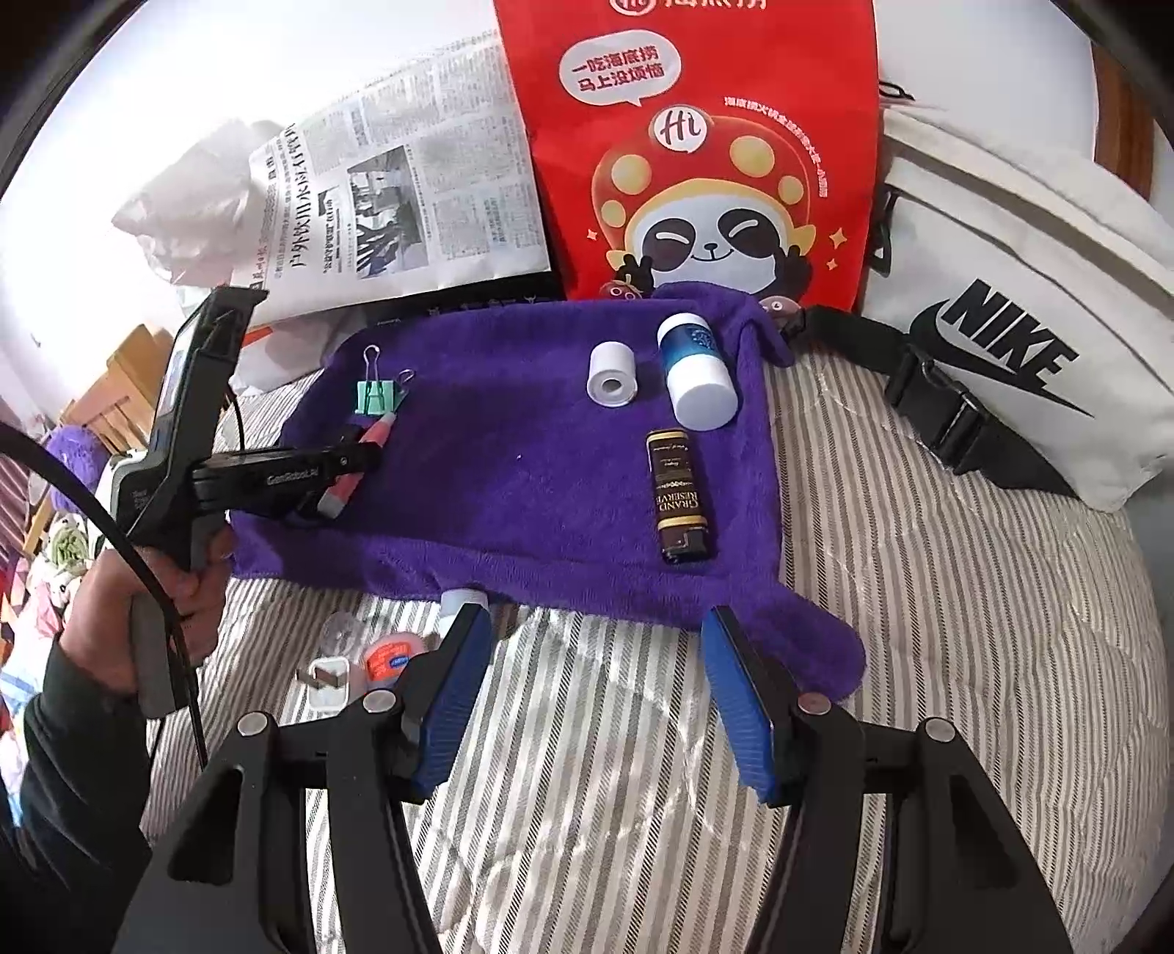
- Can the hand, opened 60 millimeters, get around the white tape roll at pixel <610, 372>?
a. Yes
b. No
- a. Yes
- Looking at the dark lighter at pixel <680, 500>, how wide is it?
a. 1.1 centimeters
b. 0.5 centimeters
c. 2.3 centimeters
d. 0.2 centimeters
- c. 2.3 centimeters
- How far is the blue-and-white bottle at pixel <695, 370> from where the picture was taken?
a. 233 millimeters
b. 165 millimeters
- a. 233 millimeters
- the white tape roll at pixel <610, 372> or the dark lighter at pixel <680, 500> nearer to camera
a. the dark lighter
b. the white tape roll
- a. the dark lighter
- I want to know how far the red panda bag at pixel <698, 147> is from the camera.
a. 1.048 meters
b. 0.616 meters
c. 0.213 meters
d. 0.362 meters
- c. 0.213 meters
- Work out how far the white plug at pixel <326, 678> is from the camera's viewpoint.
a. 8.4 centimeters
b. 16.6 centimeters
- b. 16.6 centimeters
